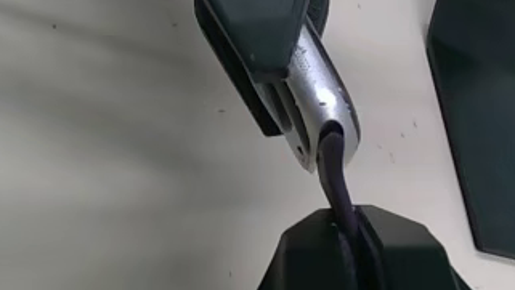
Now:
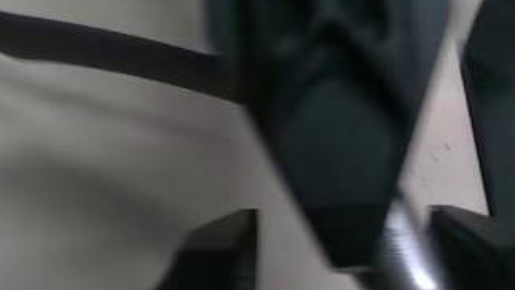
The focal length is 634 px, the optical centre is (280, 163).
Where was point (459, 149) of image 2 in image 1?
[427, 127]
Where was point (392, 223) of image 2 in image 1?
moved
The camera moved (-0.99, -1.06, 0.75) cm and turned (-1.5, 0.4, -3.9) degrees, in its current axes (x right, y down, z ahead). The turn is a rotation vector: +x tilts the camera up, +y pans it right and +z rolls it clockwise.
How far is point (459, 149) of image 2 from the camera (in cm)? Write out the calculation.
Match in image 1: (427, 127)
Lens distortion: small
Corrected for the turn = (427, 127) rotated by (1.5, -0.4, 3.9) degrees = (425, 120)
Shift in x = 425 − 459 = -34 px
Pixels from centre = 425 − 280 = 145 px
Depth = (focal length × move right − pixels from centre × move ahead) / shift = (634 × (-0.99) − 145 × 0.75) / (-34) = (-627.66 − 108.75) / (-34) = -736.41 / (-34) = 21.7 cm
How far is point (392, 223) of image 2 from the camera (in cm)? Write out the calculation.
Match in image 1: it moved, so can't triangulate
Depth by eye ≈ 7.9 cm
